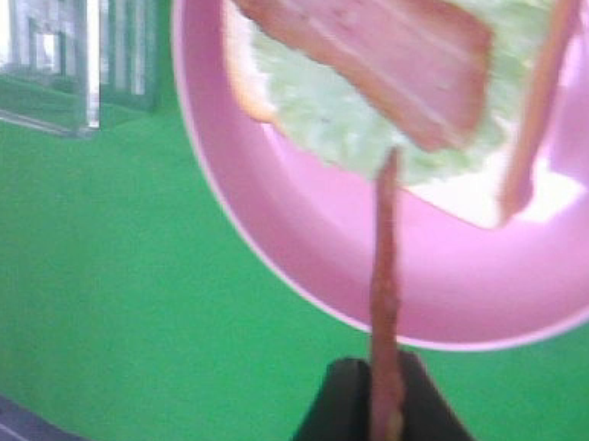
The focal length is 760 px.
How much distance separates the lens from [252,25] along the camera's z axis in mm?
300

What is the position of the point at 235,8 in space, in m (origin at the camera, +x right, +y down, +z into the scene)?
(-0.023, -0.083, 0.303)

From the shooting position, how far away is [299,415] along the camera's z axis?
1.218 ft

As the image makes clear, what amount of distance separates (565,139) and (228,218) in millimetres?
165

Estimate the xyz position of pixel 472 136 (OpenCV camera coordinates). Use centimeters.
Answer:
(6.1, -2.9, 26.0)

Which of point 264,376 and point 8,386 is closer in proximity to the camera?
point 264,376

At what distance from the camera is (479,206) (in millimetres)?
268

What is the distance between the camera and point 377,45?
270 millimetres

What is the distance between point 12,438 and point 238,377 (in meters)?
0.778

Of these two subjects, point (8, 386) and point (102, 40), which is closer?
point (102, 40)

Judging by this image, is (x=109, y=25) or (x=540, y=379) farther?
(x=109, y=25)

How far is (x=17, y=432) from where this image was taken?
3.491 feet

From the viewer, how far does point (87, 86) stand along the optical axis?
330 millimetres

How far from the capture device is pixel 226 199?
321 mm

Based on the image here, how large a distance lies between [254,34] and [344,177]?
6.9 centimetres

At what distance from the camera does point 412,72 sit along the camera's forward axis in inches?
10.43

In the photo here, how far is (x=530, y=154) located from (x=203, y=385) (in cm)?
21.7

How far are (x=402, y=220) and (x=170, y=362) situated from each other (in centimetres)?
16.6

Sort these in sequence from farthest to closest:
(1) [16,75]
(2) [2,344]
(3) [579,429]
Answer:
1. (2) [2,344]
2. (1) [16,75]
3. (3) [579,429]

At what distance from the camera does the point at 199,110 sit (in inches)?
12.75

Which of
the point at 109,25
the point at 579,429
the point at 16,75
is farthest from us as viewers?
the point at 16,75

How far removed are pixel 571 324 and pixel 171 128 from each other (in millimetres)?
209

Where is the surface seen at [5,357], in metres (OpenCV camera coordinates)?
(-0.177, 0.085, 0.493)
